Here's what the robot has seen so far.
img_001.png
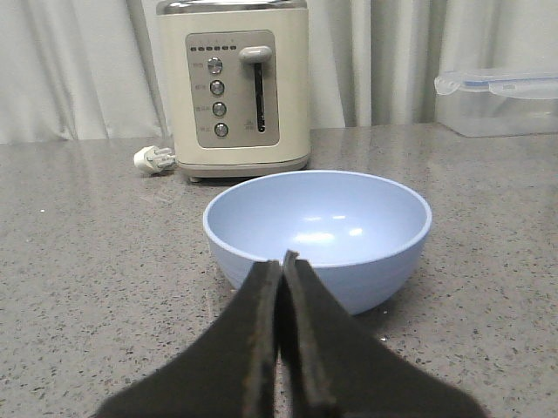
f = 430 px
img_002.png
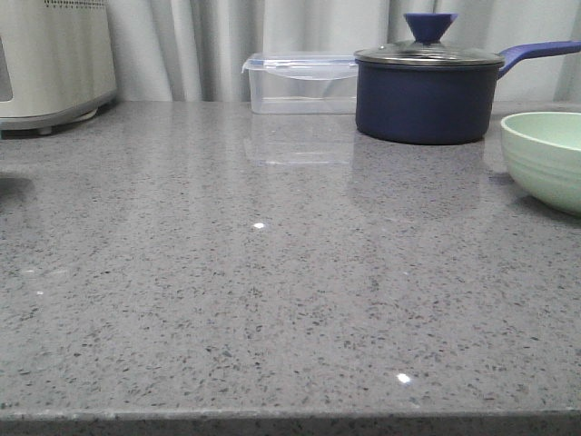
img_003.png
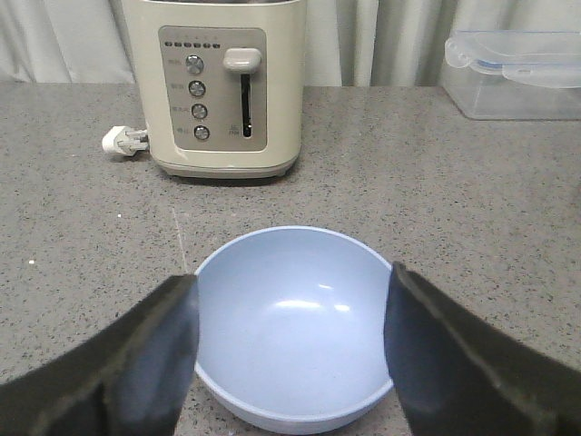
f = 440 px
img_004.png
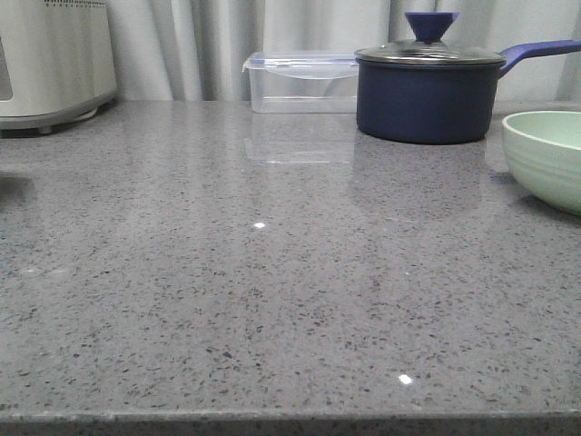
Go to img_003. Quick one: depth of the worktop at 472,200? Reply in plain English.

Its depth is about 43.2 cm.

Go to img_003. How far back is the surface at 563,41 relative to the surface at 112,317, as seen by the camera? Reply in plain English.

I'd say 28.8 cm.

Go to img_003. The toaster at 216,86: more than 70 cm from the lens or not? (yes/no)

No

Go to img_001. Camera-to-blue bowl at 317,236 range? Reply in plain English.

Somewhere near 31.3 cm.

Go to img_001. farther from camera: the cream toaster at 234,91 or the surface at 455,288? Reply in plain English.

It would be the cream toaster at 234,91.

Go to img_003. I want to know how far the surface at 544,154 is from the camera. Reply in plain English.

Approximately 50.3 cm.

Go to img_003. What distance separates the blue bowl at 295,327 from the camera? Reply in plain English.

I'd estimate 30.7 cm.

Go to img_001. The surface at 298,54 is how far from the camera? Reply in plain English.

Somewhere near 41.5 cm.

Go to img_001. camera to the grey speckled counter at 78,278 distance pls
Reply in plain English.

The camera is 30.4 cm from the grey speckled counter at 78,278.

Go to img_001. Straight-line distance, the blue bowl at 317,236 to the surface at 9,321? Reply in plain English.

Estimated: 20.4 cm.

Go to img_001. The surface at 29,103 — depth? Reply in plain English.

Somewhere near 67.9 cm.

